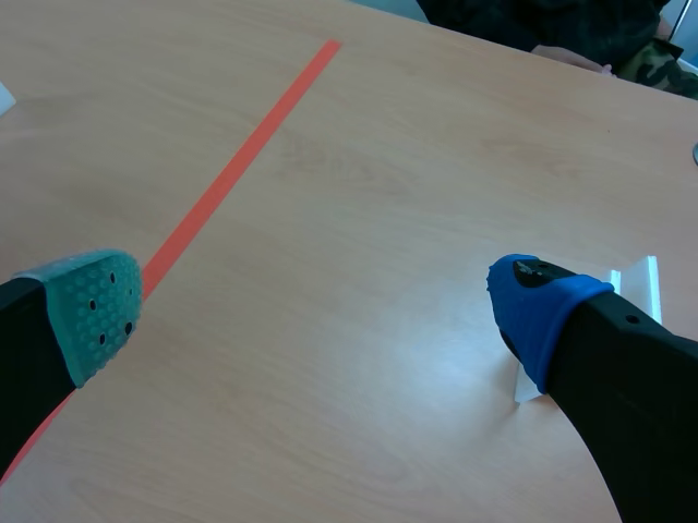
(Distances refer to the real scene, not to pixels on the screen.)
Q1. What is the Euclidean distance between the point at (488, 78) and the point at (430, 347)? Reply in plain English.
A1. Roughly 36.2 centimetres in a straight line.

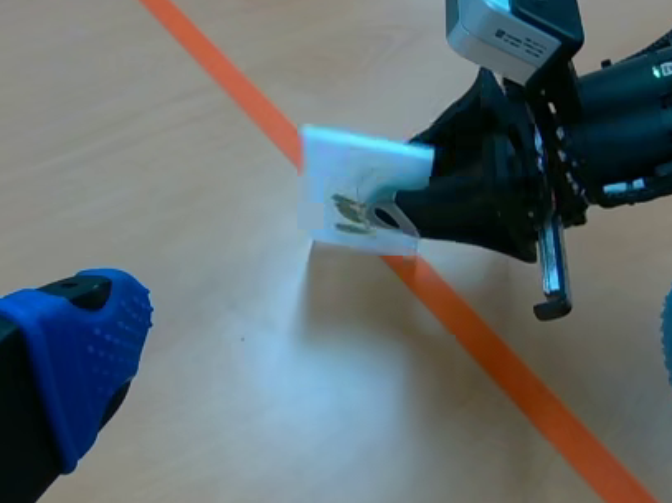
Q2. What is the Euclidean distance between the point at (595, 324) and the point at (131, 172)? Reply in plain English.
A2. Roughly 28.3 centimetres in a straight line.

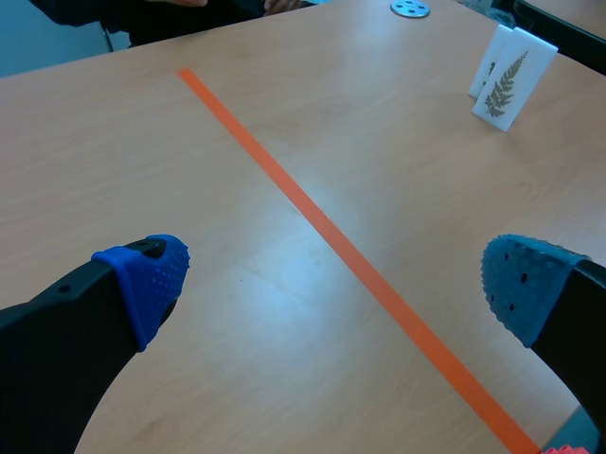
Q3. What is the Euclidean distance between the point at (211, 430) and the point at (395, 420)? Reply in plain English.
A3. Roughly 13.4 centimetres in a straight line.

